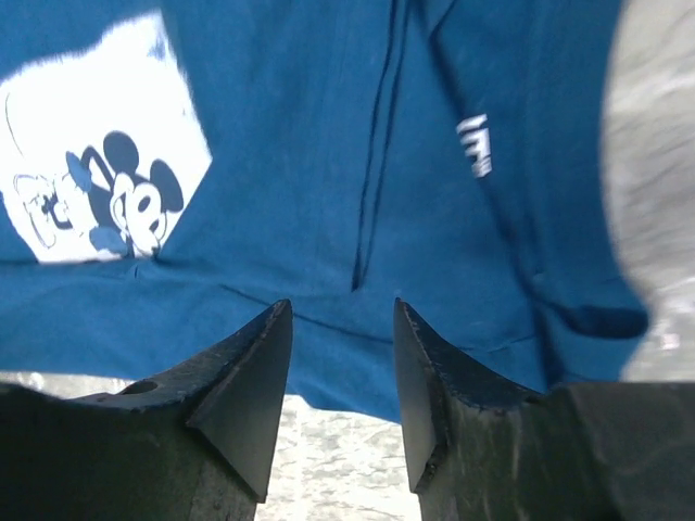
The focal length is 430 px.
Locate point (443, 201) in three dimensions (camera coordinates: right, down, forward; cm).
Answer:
(3.5, -2.3, 17.3)

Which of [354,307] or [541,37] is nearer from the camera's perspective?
[541,37]

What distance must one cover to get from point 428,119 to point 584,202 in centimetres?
6.6

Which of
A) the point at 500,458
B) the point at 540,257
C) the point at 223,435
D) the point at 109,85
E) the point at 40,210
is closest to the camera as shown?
the point at 500,458

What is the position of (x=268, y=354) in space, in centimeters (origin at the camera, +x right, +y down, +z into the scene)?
(-2.3, 2.5, 11.0)

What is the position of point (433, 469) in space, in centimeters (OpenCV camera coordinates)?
(1.3, 3.6, 7.2)

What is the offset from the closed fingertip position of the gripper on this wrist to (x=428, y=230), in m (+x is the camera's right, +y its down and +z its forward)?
(0.036, -0.030, 0.030)

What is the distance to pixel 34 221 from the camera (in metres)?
0.281

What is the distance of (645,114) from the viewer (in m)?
0.141

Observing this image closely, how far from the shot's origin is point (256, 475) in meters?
0.100

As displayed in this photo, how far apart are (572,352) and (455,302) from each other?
4.9 cm

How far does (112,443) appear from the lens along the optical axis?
0.156ft

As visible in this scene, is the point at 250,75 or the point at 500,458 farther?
the point at 250,75

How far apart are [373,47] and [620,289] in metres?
0.132

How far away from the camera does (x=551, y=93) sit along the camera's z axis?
0.147 metres

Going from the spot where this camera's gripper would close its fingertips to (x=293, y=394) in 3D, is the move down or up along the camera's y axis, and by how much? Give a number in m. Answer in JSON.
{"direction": "down", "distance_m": 0.059}

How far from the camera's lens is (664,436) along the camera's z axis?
31 mm

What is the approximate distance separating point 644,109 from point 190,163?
19.5 centimetres

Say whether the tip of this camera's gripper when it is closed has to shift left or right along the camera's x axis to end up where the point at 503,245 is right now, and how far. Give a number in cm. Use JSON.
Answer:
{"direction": "right", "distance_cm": 6.4}

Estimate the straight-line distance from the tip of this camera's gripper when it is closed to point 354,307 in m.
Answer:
0.056

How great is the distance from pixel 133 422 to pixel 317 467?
25.1cm

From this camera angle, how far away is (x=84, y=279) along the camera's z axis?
271 millimetres

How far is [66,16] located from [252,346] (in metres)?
0.216

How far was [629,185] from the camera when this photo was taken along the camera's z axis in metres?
0.150

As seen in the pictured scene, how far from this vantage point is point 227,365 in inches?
3.51

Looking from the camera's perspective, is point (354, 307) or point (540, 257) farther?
point (354, 307)

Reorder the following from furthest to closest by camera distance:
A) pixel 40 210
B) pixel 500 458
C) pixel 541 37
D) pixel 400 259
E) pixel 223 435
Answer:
pixel 40 210 → pixel 400 259 → pixel 541 37 → pixel 223 435 → pixel 500 458
